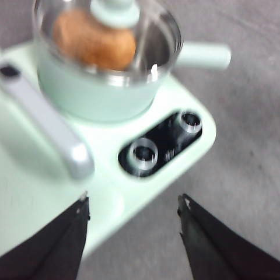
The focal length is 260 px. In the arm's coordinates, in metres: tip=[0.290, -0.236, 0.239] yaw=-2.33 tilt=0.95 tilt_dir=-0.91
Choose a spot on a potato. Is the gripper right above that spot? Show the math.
Potato: pixel (94, 39)
Going straight down, the gripper lands at: (97, 268)
Error right in the picture: about -0.030 m
Error up in the picture: about 0.195 m
Picture right, in the arm's axes = (cos(yaw), sin(yaw)) = (cos(-2.33), sin(-2.33)) = (-0.688, -0.725)
Picture up, in the arm's axes = (-sin(yaw), cos(yaw)) = (0.725, -0.688)
Move = error right * picture right + error up * picture up = -0.030 * (-0.688, -0.725) + 0.195 * (0.725, -0.688) = (0.162, -0.112) m
Goal = tip + move = (0.290, -0.236) + (0.162, -0.112) = (0.452, -0.348) m
Distance to move = sqrt(0.162^2 + (-0.112)^2) = 0.197 m
Lined up (within 0.02 m)? 0.197 >= 0.02, so no
